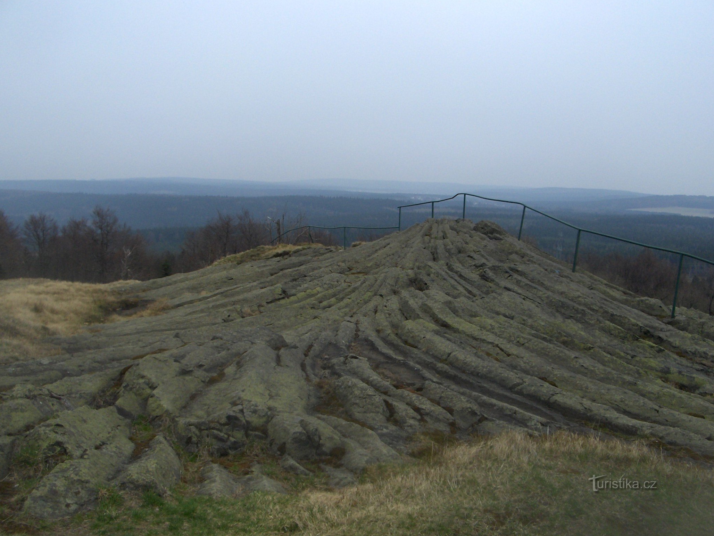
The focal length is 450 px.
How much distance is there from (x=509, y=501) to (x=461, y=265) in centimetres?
1269

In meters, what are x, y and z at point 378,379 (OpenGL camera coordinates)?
(0.49, -2.56, -10.31)

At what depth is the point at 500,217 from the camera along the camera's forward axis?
6990 centimetres

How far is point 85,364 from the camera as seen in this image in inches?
409

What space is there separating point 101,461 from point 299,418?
3.16 meters

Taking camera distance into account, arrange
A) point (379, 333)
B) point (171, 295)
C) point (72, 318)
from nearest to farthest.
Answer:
point (379, 333) → point (72, 318) → point (171, 295)

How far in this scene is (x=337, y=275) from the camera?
756 inches

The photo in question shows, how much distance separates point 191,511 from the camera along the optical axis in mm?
5532

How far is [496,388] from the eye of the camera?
9.87m

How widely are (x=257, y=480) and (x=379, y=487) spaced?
5.93ft

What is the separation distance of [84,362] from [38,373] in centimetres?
90

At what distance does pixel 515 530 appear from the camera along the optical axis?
5.17 m

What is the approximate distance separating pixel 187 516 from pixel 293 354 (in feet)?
20.1

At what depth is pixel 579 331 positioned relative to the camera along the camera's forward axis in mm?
11971

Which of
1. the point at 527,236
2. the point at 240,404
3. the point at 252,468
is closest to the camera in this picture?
the point at 252,468

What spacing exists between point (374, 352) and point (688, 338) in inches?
328

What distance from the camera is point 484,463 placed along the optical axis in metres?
6.78

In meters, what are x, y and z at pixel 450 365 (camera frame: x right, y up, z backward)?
(2.30, -2.39, -10.98)

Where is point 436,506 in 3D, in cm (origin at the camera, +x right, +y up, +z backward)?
(100, -300, -563)

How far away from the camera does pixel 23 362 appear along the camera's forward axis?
10472 millimetres

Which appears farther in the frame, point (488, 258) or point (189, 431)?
point (488, 258)

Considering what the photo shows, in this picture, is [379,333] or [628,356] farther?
[379,333]

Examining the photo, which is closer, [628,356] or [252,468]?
[252,468]
